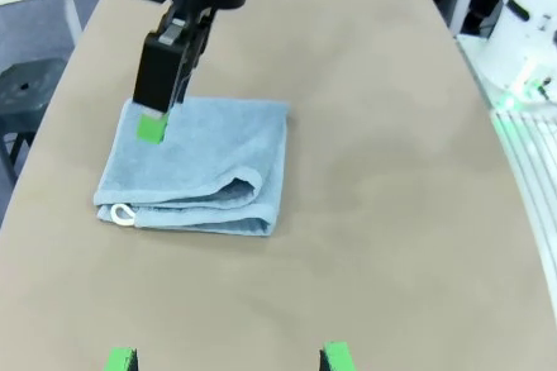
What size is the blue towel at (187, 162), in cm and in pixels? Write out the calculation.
Real size ≈ 19.7 cm
Opposite edges: (109, 157), (282, 170)
Apparent size = √((282 - 109)² + (170 - 157)²) = 173 px
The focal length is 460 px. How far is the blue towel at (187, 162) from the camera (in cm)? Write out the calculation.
Depth = focal length · real size / apparent size = 460 · 19.7 / 173 = 52.4 cm
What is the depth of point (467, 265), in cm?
42.5
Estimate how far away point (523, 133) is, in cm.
70.6
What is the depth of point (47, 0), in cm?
243.6
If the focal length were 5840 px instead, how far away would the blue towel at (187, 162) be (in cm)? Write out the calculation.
Depth = focal length · real size / apparent size = 5840 · 19.7 / 173 = 665.0 cm
